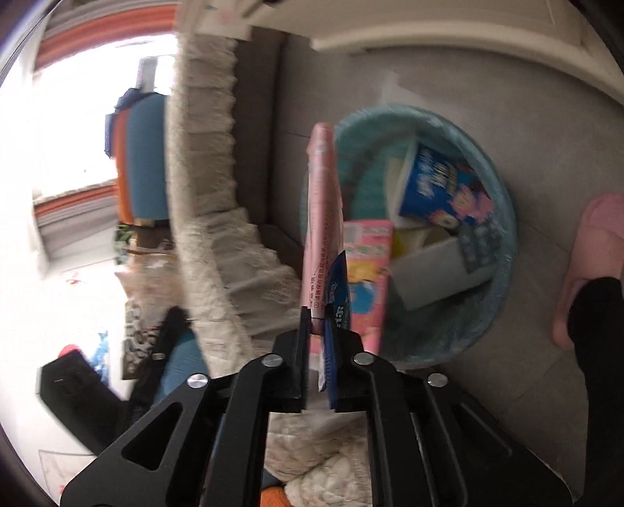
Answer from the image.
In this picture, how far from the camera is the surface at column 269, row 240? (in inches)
30.5
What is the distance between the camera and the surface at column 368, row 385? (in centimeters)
6.8
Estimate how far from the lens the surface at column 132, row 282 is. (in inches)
55.5
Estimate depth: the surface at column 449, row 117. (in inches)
13.5
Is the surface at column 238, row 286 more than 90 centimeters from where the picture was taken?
No
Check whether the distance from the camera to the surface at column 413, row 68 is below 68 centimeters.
Yes
